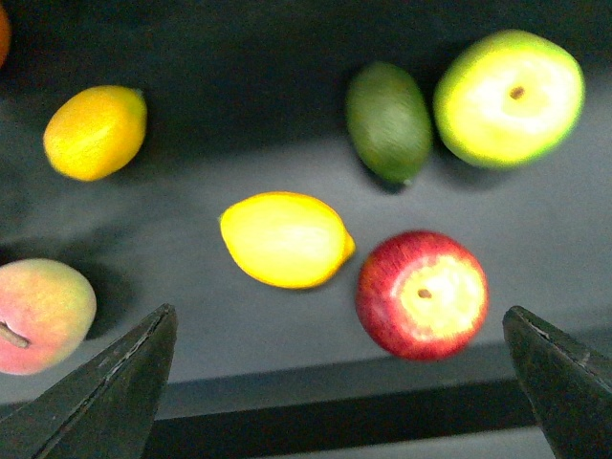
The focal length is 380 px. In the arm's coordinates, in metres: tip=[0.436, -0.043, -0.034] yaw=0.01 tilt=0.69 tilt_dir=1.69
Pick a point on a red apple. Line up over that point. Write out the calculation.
Red apple: pixel (423, 294)
Spot straight below the gripper: (338, 305)
Error right in the image ≈ 0.049 m
Error up in the image ≈ 0.009 m
Image right, in the arm's axes = (cos(yaw), sin(yaw)) = (cos(0.01), sin(0.01)) = (1.000, 0.010)
Image up, in the arm's axes = (-sin(yaw), cos(yaw)) = (-0.010, 1.000)
Move = error right * image right + error up * image up = 0.049 * (1.000, 0.010) + 0.009 * (-0.010, 1.000) = (0.049, 0.009) m
Goal = tip + move = (0.436, -0.043) + (0.049, 0.009) = (0.485, -0.034) m
Distance to move = sqrt(0.049^2 + 0.009^2) = 0.050 m
Lined up to begin with (within 0.02 m)? 0.050 >= 0.02, so no
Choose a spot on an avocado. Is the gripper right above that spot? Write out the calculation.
Avocado: pixel (387, 120)
Spot straight below the gripper: (338, 305)
Error right in the image ≈ 0.032 m
Error up in the image ≈ 0.119 m
Image right, in the arm's axes = (cos(yaw), sin(yaw)) = (cos(0.01), sin(0.01)) = (1.000, 0.010)
Image up, in the arm's axes = (-sin(yaw), cos(yaw)) = (-0.010, 1.000)
Move = error right * image right + error up * image up = 0.032 * (1.000, 0.010) + 0.119 * (-0.010, 1.000) = (0.031, 0.119) m
Goal = tip + move = (0.436, -0.043) + (0.031, 0.119) = (0.467, 0.076) m
Distance to move = sqrt(0.031^2 + 0.119^2) = 0.123 m
Lined up (within 0.02 m)? 0.123 >= 0.02, so no
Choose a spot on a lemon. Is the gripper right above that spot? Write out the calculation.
Lemon: pixel (285, 240)
Spot straight below the gripper: (338, 305)
Error right in the image ≈ -0.035 m
Error up in the image ≈ 0.042 m
Image right, in the arm's axes = (cos(yaw), sin(yaw)) = (cos(0.01), sin(0.01)) = (1.000, 0.010)
Image up, in the arm's axes = (-sin(yaw), cos(yaw)) = (-0.010, 1.000)
Move = error right * image right + error up * image up = -0.035 * (1.000, 0.010) + 0.042 * (-0.010, 1.000) = (-0.035, 0.042) m
Goal = tip + move = (0.436, -0.043) + (-0.035, 0.042) = (0.401, -0.001) m
Distance to move = sqrt((-0.035)^2 + 0.042^2) = 0.055 m
Lined up (within 0.02 m)? 0.055 >= 0.02, so no
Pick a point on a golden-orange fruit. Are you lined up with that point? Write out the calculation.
Golden-orange fruit: pixel (94, 130)
Spot straight below the gripper: (338, 305)
Error right in the image ≈ -0.176 m
Error up in the image ≈ 0.123 m
Image right, in the arm's axes = (cos(yaw), sin(yaw)) = (cos(0.01), sin(0.01)) = (1.000, 0.010)
Image up, in the arm's axes = (-sin(yaw), cos(yaw)) = (-0.010, 1.000)
Move = error right * image right + error up * image up = -0.176 * (1.000, 0.010) + 0.123 * (-0.010, 1.000) = (-0.177, 0.121) m
Goal = tip + move = (0.436, -0.043) + (-0.177, 0.121) = (0.259, 0.078) m
Distance to move = sqrt((-0.177)^2 + 0.121^2) = 0.214 m
Lined up (within 0.02 m)? 0.214 >= 0.02, so no
